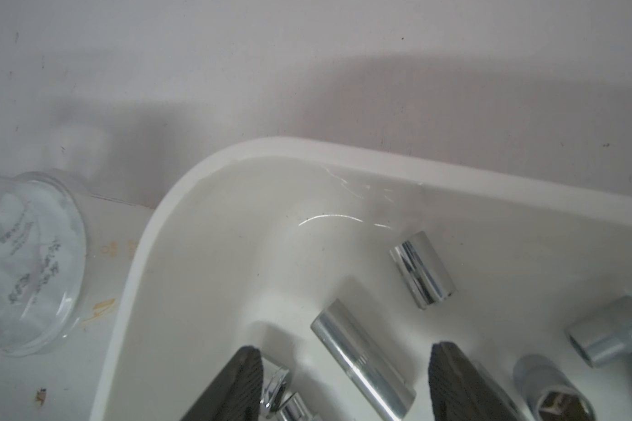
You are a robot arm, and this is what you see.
(1) How wide does the hand have to open to take the long socket near (363, 369)?
Solution: About 16 mm, judging by the image.
